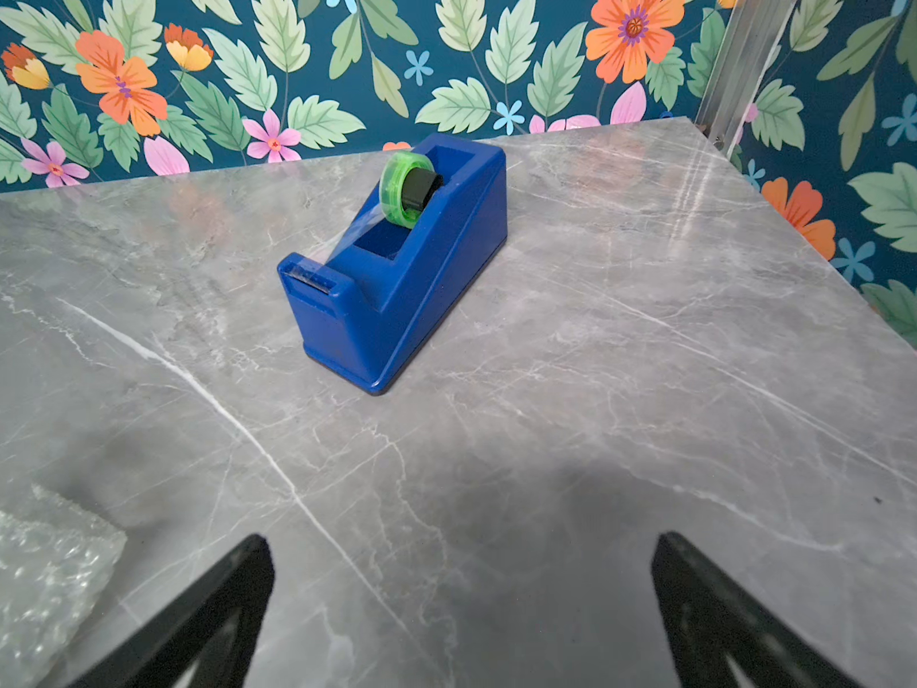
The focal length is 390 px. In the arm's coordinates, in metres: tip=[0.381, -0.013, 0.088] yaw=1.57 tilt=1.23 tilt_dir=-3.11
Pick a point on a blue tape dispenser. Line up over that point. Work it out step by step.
Blue tape dispenser: pixel (396, 268)
Going straight down, the gripper lands at: (469, 620)
Offset right in the picture ≈ -0.029 m
Offset up in the picture ≈ 0.133 m
Picture right, in the arm's axes = (cos(yaw), sin(yaw)) = (cos(1.57), sin(1.57)) = (0.001, 1.000)
Picture up, in the arm's axes = (-sin(yaw), cos(yaw)) = (-1.000, 0.001)
Move = offset right * picture right + offset up * picture up = -0.029 * (0.001, 1.000) + 0.133 * (-1.000, 0.001) = (-0.133, -0.029) m
Goal = tip + move = (0.381, -0.013) + (-0.133, -0.029) = (0.248, -0.042) m
Distance to move = sqrt((-0.133)^2 + (-0.029)^2) = 0.136 m
Lined up to begin with (within 0.02 m)? 0.136 >= 0.02, so no
